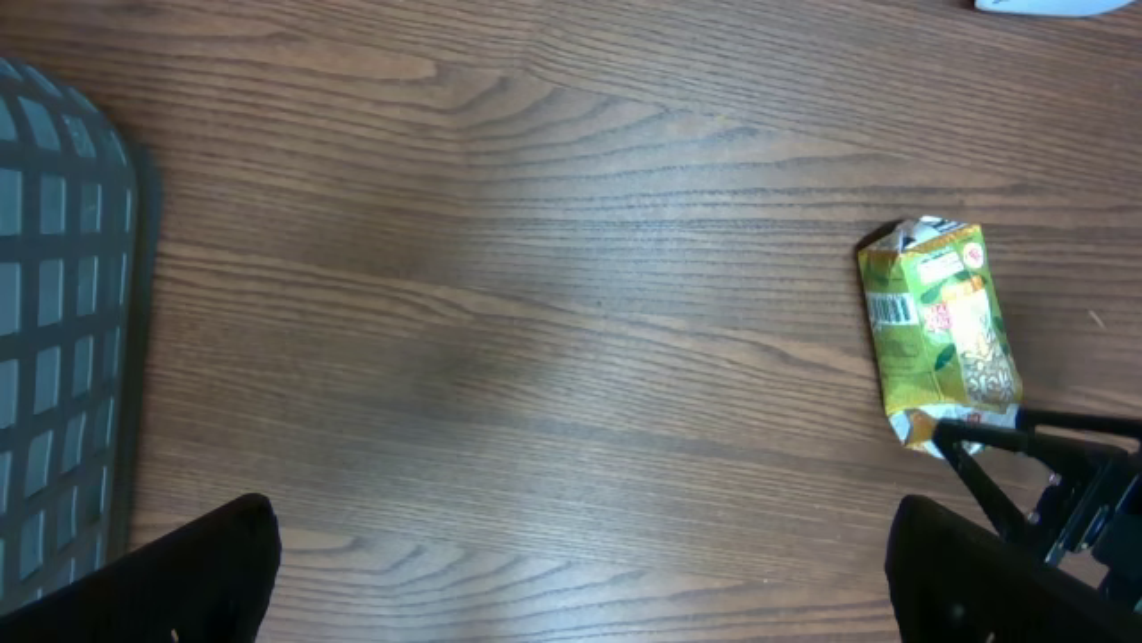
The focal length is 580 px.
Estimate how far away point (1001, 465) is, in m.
0.39
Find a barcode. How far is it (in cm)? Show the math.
Location: (889, 306)
Edge pixels: (869, 308), (914, 308)
Size in pixels = 914 - 869 = 45 px
Real size: about 2.6 cm
Distance from the camera = focal length * real size / size in pixels = 580 * 2.6 / 45 = 33.5 cm
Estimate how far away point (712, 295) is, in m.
0.35
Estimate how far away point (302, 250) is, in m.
0.33
